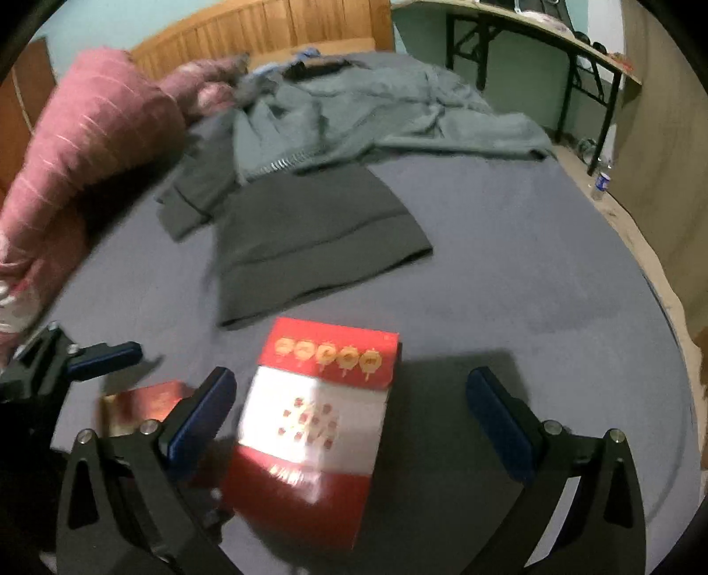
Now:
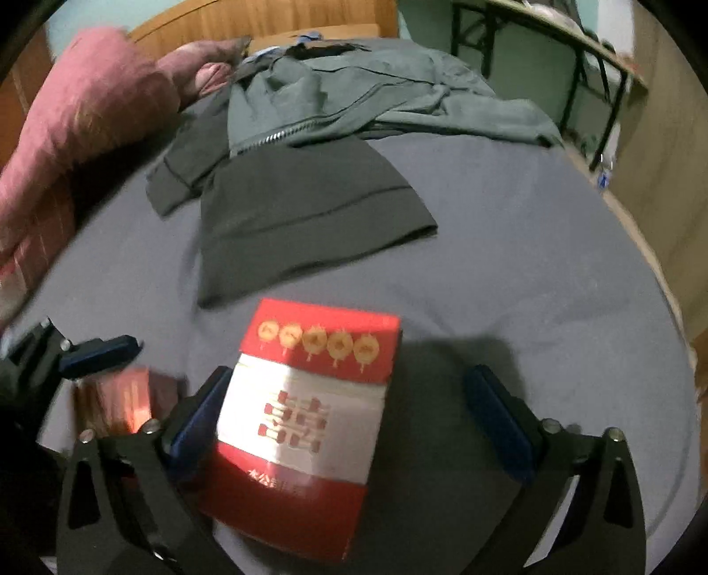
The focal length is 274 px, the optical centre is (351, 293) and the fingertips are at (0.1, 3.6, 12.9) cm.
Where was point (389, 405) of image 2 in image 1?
[390, 409]
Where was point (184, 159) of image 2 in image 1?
[194, 184]
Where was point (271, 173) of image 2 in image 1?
[279, 202]
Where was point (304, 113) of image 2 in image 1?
[307, 140]
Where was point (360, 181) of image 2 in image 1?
[362, 208]
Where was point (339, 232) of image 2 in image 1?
[345, 257]
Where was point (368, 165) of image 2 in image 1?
[369, 192]
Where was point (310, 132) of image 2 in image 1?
[314, 159]
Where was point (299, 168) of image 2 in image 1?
[306, 196]
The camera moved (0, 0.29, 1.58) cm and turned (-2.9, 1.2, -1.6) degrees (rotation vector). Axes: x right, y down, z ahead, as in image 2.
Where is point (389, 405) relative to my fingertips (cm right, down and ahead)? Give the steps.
In image 1: (390, 409)
Lens distortion: too large to triangulate
Depth by eye ≈ 9.8 cm
Right of the camera ≈ 1.5 cm
Down from the camera ≈ 4.3 cm
Offset = (right, down, depth) - fingertips = (1.5, 4.3, 9.8) - (0.1, 3.6, 12.9) = (1.4, 0.7, -3.1) cm
Is that point where the fingertips would close? maybe
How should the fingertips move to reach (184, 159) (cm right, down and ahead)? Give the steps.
In image 1: (194, 184)
Lens distortion: too large to triangulate
Depth by eye ≈ 19.5 cm
Right of the camera ≈ -15.4 cm
Down from the camera ≈ -12.4 cm
Offset = (right, down, depth) - fingertips = (-15.4, -12.4, 19.5) - (0.1, 3.6, 12.9) = (-15.5, -16.0, 6.6) cm
Is that point where the fingertips would close? no
